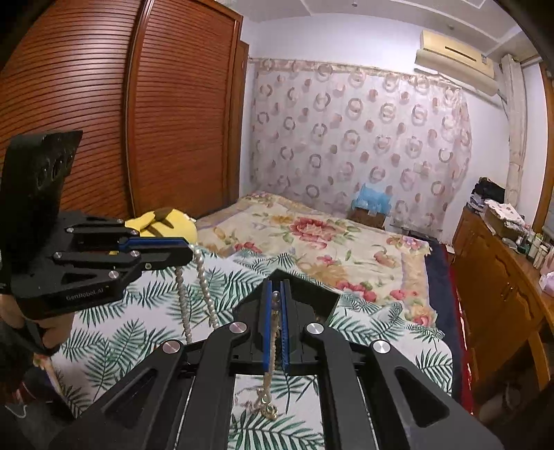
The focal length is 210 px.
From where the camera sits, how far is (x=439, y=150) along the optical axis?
1433mm

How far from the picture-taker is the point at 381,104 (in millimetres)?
1550

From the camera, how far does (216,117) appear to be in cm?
115.2

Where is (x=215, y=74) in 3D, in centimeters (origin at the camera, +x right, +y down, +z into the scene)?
(-36.3, -95.3, 98.0)

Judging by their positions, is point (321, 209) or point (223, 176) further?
point (321, 209)

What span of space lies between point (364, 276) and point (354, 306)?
24.2 centimetres

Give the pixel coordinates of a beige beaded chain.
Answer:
(268, 374)

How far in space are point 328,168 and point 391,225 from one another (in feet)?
2.85

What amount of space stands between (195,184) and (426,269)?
4.706 ft

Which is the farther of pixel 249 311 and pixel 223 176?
pixel 223 176

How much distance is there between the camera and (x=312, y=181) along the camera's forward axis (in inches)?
84.91

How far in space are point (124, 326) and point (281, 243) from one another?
88.8 centimetres

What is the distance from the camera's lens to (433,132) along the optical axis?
140.5cm

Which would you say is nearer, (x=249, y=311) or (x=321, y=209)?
(x=249, y=311)

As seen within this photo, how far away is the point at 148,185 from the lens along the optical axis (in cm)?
88.0

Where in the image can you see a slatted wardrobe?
[104, 121]

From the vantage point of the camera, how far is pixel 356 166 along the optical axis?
1.92 meters

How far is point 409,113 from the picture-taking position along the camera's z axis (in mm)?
1459

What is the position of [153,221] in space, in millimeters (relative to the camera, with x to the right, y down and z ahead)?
(-469, -48, 722)
